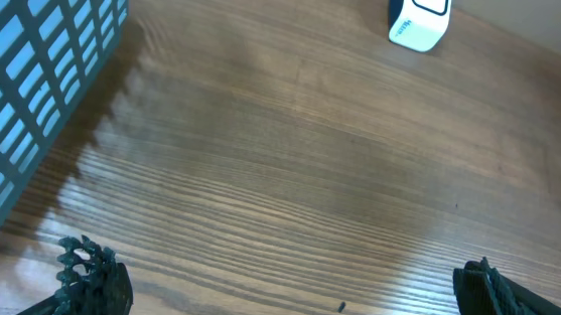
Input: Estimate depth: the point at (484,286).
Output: around 7.8 centimetres
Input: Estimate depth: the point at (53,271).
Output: around 29.6 centimetres
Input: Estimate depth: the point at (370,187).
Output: around 42.8 centimetres
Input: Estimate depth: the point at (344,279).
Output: around 36.8 centimetres
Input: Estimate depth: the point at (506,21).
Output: around 68.1 centimetres
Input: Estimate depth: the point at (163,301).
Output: around 31.0 centimetres
